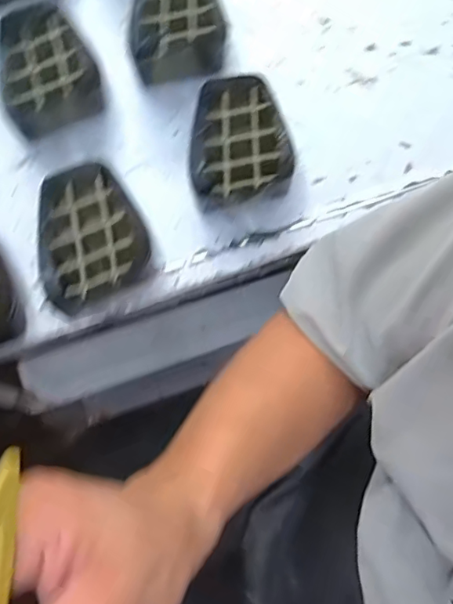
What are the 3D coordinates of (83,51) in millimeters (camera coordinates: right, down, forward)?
(-120, -211, 475)

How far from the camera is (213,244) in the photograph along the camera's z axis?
44.7cm

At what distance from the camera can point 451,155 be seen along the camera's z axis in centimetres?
47.0

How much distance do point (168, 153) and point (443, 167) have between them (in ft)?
0.760

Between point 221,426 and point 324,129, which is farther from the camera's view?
point 324,129

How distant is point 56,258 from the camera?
0.418m

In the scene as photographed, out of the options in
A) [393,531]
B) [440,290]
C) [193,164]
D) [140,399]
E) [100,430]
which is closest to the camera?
[440,290]

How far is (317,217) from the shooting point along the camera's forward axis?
1.488ft

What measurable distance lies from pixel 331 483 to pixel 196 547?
12.13 inches

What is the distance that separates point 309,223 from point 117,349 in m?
0.354

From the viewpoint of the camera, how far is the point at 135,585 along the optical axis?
0.604 feet

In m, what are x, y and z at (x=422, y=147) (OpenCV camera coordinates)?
(0.167, -0.132, 0.473)

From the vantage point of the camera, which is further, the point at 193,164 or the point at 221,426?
the point at 193,164

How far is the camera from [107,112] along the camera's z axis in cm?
48.0

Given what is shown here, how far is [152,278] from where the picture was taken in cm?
43.1

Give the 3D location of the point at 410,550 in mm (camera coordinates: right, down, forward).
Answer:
(117, 159, 343)

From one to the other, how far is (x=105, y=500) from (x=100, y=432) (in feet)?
1.622

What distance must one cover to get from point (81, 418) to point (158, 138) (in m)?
0.598

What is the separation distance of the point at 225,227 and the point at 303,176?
82mm

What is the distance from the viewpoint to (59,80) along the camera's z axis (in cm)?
46.3

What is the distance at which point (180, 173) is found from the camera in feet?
1.524

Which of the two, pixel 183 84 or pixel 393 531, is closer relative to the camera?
pixel 393 531

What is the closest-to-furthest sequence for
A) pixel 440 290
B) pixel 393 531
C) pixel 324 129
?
pixel 440 290
pixel 393 531
pixel 324 129
